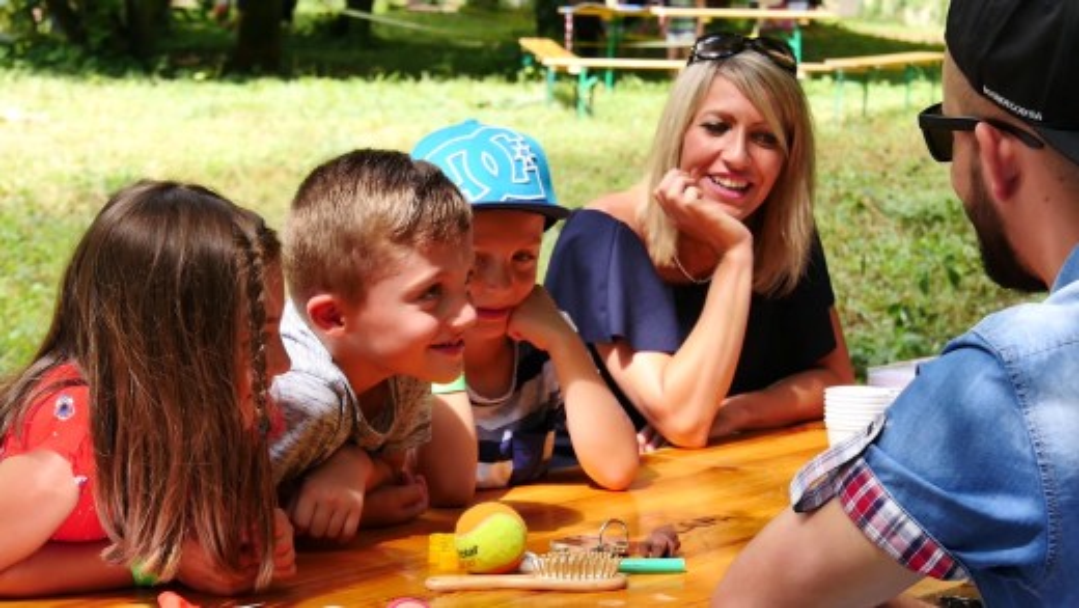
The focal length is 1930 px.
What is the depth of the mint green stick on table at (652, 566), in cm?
257.8
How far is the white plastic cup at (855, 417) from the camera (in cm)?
307.0
